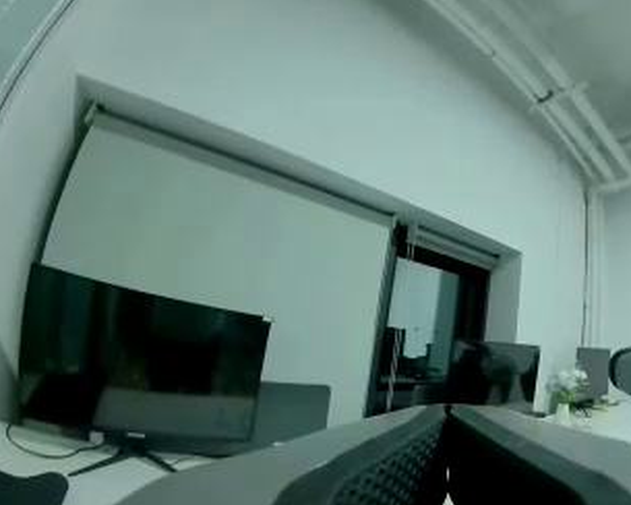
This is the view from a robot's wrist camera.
How far is the point at (x=238, y=280) from me, looking through this camera? I'd say 131 cm.
How far is the point at (x=555, y=249) from me, looking through this camera? I'd say 194 cm.
How far is the point at (x=549, y=222) from me, looking through this camera? I'd say 194 cm.
How far is the point at (x=441, y=332) from me, looking through this camera? I'd say 183 cm.
How far is the point at (x=503, y=301) from me, looking through this camera? I'd say 178 cm.
How far is the point at (x=410, y=21) from me, looking through this camera? I'd say 163 cm.
i need the depth for the point at (x=592, y=172) Around 217 cm.
Roughly how far is the point at (x=238, y=280) from the point at (x=592, y=172) in the actual scene? Approximately 318 cm.
